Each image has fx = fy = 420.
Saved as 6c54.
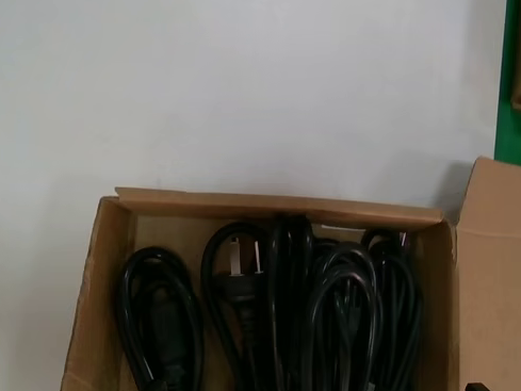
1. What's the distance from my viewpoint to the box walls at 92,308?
21.9 cm.
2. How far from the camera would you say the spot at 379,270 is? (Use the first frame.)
24.7 cm.
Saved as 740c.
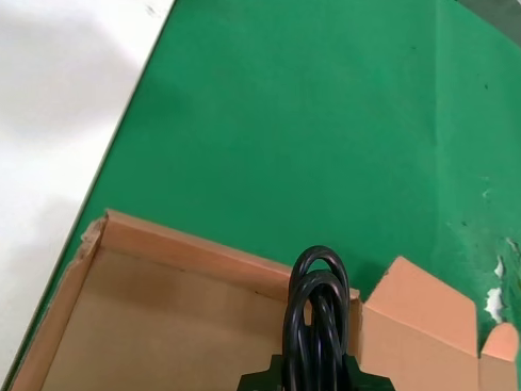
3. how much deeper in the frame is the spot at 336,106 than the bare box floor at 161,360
14.7 cm.
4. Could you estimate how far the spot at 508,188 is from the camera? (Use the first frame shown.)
25.0 cm.
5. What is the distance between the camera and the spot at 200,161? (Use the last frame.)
33.3 cm.
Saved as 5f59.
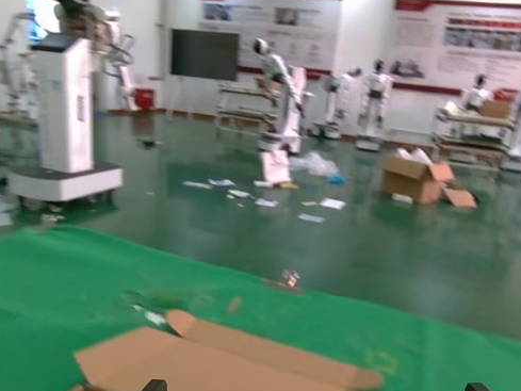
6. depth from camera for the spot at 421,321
65.1 cm.
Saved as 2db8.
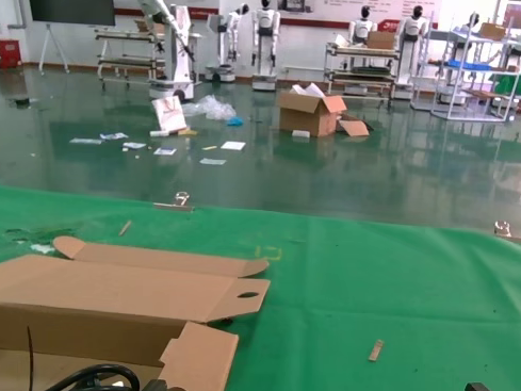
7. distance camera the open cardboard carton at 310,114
416.0 cm.
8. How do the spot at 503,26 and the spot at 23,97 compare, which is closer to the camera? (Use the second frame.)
The spot at 23,97.
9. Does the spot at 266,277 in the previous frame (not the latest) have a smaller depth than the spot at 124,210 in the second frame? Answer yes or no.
No.
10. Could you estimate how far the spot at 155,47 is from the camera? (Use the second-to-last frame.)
709.2 cm.
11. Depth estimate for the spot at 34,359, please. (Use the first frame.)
24.4 cm.
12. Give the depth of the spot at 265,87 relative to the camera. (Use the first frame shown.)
27.7 cm.
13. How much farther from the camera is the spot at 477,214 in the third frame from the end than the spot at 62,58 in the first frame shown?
17.3 cm.
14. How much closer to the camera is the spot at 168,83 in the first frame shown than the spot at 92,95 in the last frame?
512.3 cm.
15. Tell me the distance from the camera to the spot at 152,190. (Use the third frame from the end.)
30.9 cm.
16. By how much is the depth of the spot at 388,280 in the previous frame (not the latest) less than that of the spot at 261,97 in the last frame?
349.6 cm.
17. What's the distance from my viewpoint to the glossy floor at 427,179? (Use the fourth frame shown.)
334.8 cm.
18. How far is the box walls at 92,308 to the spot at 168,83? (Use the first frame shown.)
14.2 cm.
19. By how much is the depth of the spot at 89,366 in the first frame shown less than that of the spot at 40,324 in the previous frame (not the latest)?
35.5 cm.
